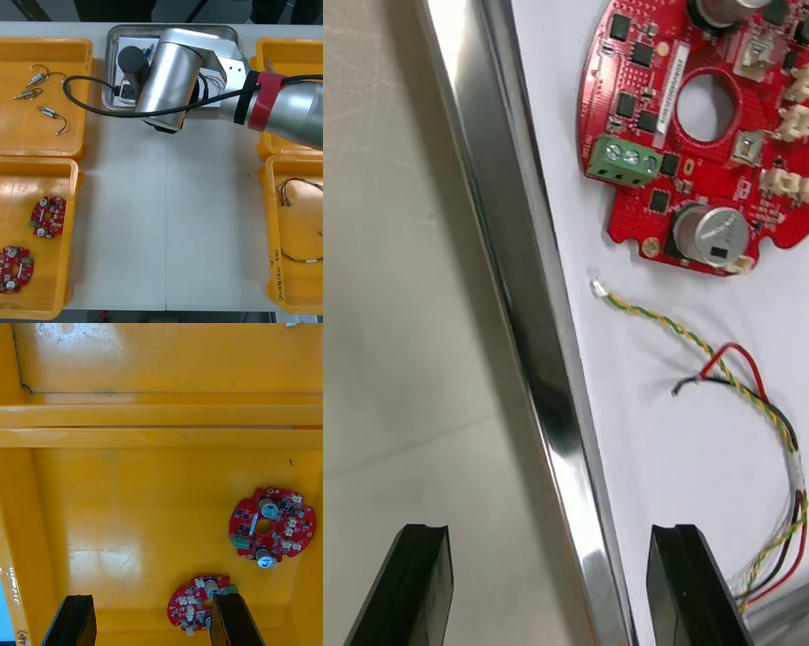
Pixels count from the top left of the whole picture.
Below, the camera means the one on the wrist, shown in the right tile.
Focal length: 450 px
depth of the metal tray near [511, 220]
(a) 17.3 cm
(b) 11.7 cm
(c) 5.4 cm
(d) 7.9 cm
(b)
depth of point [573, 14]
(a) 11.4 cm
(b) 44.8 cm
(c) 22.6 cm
(a)
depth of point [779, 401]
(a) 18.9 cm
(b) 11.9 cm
(a)
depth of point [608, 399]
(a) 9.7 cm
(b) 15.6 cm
(b)
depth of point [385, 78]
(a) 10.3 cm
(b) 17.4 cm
(a)
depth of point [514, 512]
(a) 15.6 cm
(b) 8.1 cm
(a)
